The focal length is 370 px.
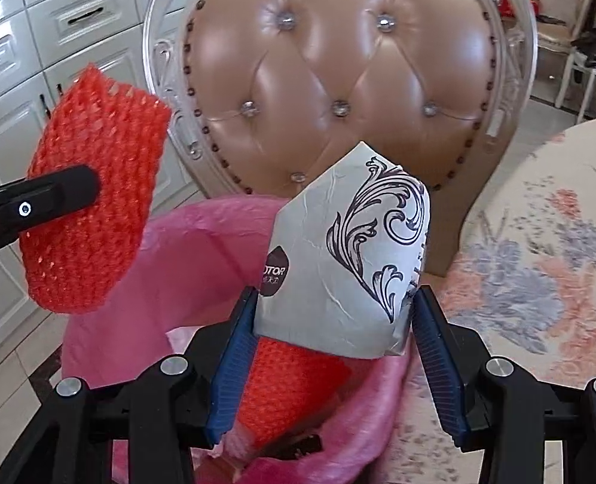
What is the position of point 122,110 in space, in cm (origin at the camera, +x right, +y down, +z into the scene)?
(-8.0, -5.6, 14.3)

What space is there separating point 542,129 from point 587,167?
74.61 inches

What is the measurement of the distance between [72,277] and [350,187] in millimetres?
137

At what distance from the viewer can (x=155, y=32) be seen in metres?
0.412

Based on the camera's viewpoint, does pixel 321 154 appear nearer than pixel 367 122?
No

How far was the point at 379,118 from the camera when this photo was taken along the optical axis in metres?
0.448

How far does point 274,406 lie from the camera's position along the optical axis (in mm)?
281

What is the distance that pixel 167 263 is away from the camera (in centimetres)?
31.2

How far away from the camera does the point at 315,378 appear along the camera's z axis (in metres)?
0.300

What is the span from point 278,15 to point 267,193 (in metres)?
0.273

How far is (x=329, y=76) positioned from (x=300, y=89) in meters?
0.041

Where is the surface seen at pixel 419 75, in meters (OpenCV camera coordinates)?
(0.151, -0.208, 0.410)

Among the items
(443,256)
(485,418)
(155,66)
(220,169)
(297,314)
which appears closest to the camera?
(485,418)

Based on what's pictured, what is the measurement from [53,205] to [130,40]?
1.217 m

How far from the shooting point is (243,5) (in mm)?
394

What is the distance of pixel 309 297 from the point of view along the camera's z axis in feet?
0.327

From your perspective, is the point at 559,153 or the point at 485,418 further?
the point at 559,153

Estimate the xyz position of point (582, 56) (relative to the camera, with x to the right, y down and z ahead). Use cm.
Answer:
(170.4, -109.3, 151.5)

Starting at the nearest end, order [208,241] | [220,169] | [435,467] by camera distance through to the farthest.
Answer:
[435,467] → [208,241] → [220,169]

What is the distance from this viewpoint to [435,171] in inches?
20.02

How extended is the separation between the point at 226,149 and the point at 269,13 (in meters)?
0.206

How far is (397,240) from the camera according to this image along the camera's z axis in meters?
0.095

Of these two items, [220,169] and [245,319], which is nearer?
[245,319]
